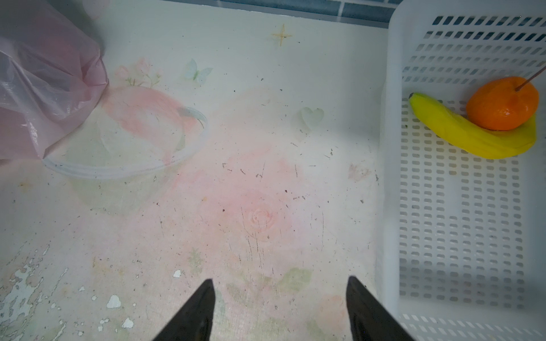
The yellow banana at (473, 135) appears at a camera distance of 23.3 cm.
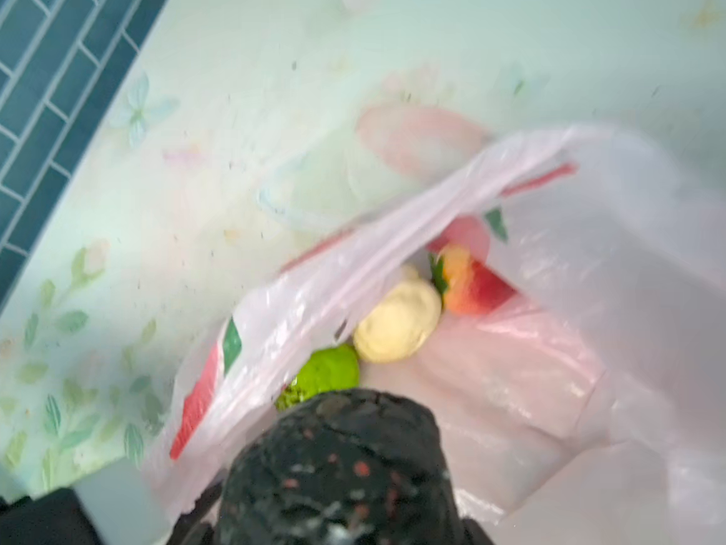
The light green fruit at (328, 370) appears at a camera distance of 31.8 cm.
